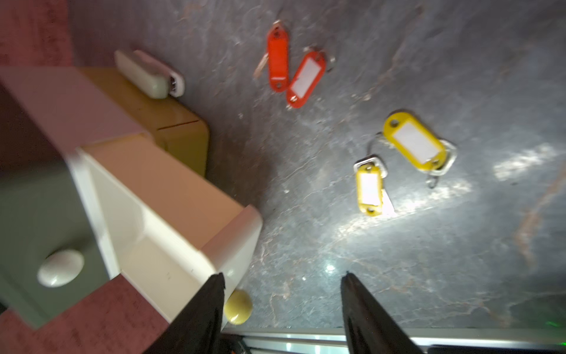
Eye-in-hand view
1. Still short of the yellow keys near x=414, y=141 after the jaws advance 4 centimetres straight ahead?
Yes.
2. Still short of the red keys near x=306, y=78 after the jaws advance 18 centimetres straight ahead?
No.
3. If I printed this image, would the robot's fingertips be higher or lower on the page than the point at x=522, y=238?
Lower.
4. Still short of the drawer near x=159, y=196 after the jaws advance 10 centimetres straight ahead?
No.
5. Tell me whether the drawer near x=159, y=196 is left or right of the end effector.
left
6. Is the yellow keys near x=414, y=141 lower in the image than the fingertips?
No.
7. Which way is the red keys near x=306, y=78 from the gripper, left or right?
right
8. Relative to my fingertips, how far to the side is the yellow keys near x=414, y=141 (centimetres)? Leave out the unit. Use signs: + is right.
+10.1
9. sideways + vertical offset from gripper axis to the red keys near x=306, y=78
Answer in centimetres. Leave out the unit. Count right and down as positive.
[+2.2, -7.9]
